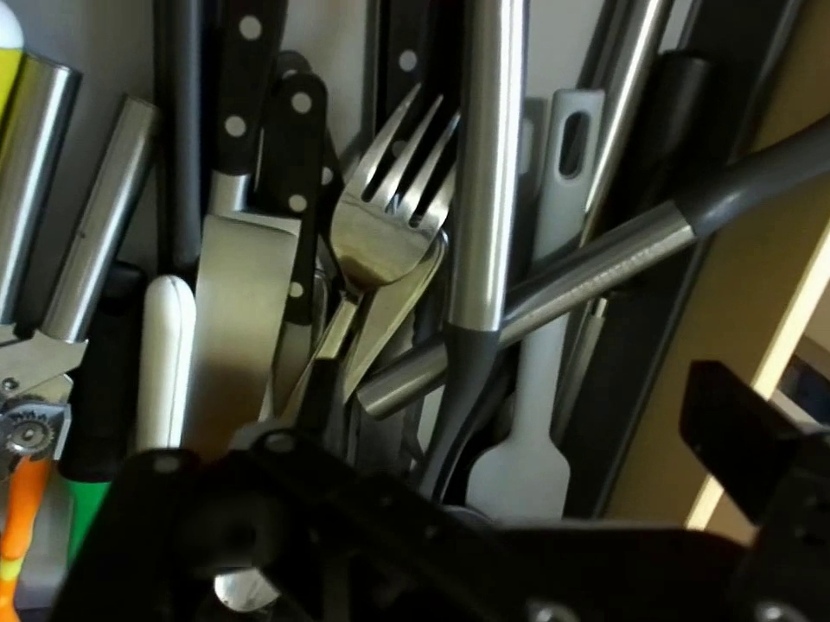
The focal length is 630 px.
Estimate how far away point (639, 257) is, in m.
0.24
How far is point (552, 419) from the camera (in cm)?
34.7
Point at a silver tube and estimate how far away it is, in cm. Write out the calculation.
Position in the image: (128, 156)
Endpoints: (61, 339), (147, 102)
Apparent span = √((147 - 61)² + (339 - 102)²) = 252 px
Real span ≈ 9.8 cm
Depth = focal length · real span / apparent span = 630 · 9.8 / 252 = 24.5 cm
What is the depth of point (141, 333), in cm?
27.6
